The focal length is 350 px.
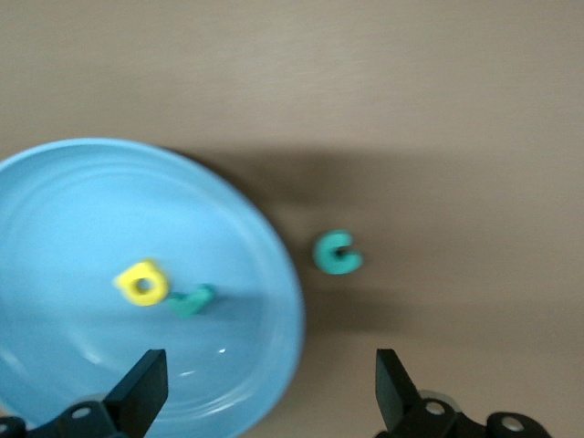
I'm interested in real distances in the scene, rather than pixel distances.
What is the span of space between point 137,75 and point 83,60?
28 mm

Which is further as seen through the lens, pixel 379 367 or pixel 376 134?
pixel 376 134

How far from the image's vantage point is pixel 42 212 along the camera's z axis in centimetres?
19.3

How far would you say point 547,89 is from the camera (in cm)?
18.4

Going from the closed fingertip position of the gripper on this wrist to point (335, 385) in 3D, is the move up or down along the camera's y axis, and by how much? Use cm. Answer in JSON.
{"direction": "down", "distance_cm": 4.6}

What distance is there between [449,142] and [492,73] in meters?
0.040

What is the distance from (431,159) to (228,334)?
0.157m

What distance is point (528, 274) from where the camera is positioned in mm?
212

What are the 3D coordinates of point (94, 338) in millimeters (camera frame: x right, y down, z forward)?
(-125, 72, 219)

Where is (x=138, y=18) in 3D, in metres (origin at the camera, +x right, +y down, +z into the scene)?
(-0.079, -0.103, 0.176)

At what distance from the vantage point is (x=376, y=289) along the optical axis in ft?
0.706

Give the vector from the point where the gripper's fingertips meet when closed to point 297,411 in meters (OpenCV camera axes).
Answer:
(0.012, 0.066, 0.076)

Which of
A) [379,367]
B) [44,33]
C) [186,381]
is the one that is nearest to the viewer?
[379,367]

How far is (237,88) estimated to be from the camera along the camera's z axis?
18.4cm

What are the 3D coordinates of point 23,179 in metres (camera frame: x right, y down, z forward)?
(-0.139, -0.022, 0.179)

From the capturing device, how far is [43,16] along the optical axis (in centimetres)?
17.6

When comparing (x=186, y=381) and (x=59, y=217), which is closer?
(x=59, y=217)

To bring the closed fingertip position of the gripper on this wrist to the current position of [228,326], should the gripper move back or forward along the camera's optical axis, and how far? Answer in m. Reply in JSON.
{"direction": "forward", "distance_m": 0.052}

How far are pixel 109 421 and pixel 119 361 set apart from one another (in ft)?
0.459

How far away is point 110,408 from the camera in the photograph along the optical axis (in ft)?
0.365

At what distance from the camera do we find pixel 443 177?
196mm

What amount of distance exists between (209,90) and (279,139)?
0.145 feet

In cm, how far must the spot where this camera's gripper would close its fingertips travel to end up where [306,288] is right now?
5.8

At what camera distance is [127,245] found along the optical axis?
203 mm

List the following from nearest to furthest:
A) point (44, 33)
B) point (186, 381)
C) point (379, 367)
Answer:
point (379, 367) < point (44, 33) < point (186, 381)

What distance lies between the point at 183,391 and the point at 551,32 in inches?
11.43
